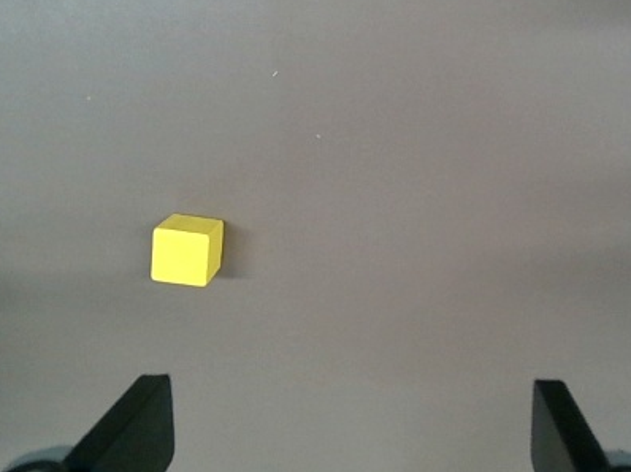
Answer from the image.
The off-center distance of the block from the gripper centerline is seventeen centimetres to the left.
Only counting the approach direction, the block is forward of the fingertip plane by thirty-seven centimetres.
